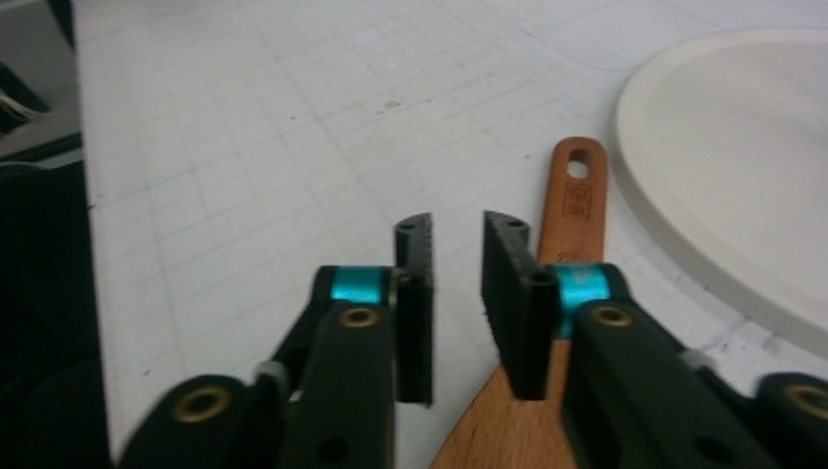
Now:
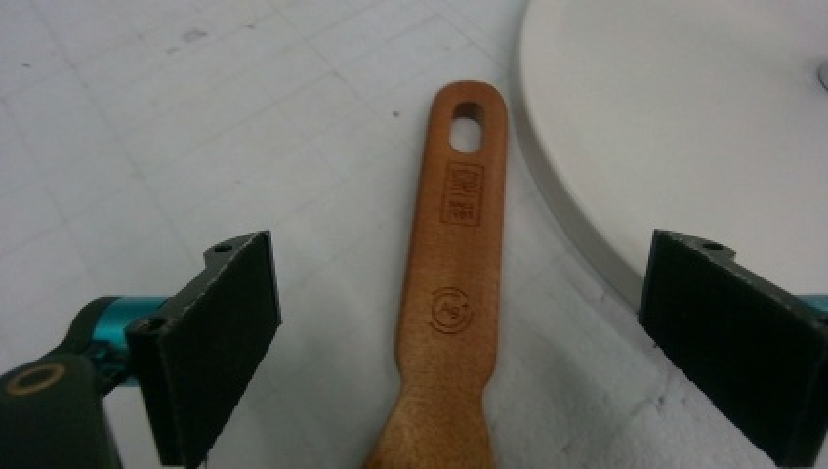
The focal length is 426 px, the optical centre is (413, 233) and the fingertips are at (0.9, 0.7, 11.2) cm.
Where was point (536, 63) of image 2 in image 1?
[628, 127]
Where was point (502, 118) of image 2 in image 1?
[604, 160]
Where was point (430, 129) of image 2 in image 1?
[553, 164]
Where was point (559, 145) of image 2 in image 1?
[645, 176]
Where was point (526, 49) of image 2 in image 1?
[620, 119]
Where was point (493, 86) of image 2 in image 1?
[596, 141]
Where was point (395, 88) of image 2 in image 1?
[527, 141]
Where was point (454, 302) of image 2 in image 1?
[573, 260]
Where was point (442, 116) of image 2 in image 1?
[561, 156]
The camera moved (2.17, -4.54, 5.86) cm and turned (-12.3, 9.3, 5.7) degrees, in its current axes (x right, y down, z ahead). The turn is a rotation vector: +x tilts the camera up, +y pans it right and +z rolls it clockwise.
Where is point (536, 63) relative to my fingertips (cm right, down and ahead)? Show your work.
In image 1: (628, 127)
Lens distortion: small
Corrected for the turn = (628, 127) rotated by (12.3, -9.3, -5.7) degrees = (545, 15)
Parallax in y = 15 − 63 = -48 px
Pixels from centre = 15 − 233 = -218 px
Depth = (focal length × move down − pixels from centre × move ahead) / parallax = (426 × (-4.54) − (-218) × 5.86) / (-48) = (-1934.04 − (-1277.48)) / (-48) = -656.56 / (-48) = 13.7 cm
Right of the camera = (x − centre x) × depth / focal length = (536 − 413) × 13.7 / 426 = 4.0 cm
Down from the camera = (y − centre y) × depth / focal length = (63 − 233) × 13.7 / 426 = -5.5 cm
From the fingertips = (right, down, depth) − fingertips = (4.0, -5.5, 13.7) − (0.9, 0.7, 11.2) = (3.1, -6.2, 2.5) cm
Between the fingers? no
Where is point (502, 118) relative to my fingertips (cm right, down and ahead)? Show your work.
In image 1: (604, 160)
Lens distortion: small
Corrected for the turn = (604, 160) rotated by (12.3, -9.3, -5.7) degrees = (523, 52)
Parallax in y = 52 − 118 = -66 px
Pixels from centre = 52 − 233 = -181 px
Depth = (focal length × move down − pixels from centre × move ahead) / parallax = (426 × (-4.54) − (-181) × 5.86) / (-66) = (-1934.04 − (-1060.66)) / (-66) = -873.38 / (-66) = 13.2 cm
Right of the camera = (x − centre x) × depth / focal length = (502 − 413) × 13.2 / 426 = 2.8 cm
Down from the camera = (y − centre y) × depth / focal length = (118 − 233) × 13.2 / 426 = -3.6 cm
From the fingertips = (right, down, depth) − fingertips = (2.8, -3.6, 13.2) − (0.9, 0.7, 11.2) = (1.9, -4.3, 2.0) cm
Between the fingers? no
